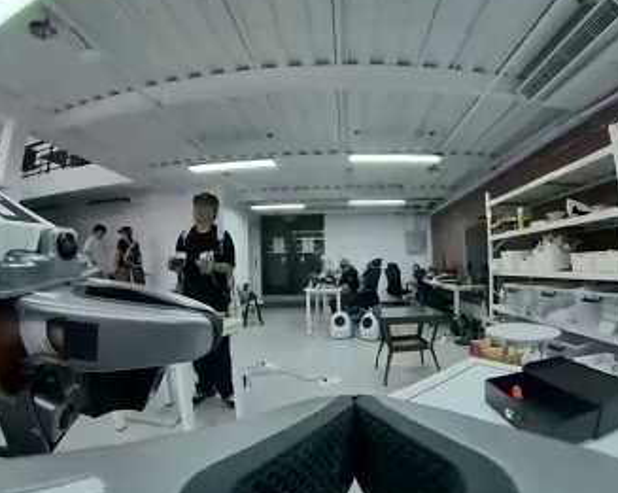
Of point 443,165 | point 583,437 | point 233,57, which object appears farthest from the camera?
point 443,165

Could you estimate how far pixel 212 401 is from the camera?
2.22 meters

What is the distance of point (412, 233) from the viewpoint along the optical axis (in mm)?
5905

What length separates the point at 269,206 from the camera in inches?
233.85

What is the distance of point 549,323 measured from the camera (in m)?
1.87

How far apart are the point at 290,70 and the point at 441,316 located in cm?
267.5

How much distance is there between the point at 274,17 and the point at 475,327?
13.725 feet

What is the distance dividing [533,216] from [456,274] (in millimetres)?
2308

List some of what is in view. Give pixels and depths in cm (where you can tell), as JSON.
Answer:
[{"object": "screwdriver", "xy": [515, 390]}, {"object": "box", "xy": [569, 397], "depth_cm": 39.4}]

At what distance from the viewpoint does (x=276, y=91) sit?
8.275ft

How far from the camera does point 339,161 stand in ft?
15.60

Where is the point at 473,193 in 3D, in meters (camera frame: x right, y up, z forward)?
(3.068, 1.024, 4.763)

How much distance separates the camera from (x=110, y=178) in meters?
4.92

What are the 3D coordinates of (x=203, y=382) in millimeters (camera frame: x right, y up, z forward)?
(-926, -1144, 2277)

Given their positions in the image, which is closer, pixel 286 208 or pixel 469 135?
pixel 469 135

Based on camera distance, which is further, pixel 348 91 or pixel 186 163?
pixel 186 163

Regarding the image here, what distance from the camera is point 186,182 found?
5545 millimetres

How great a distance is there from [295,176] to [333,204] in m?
1.01
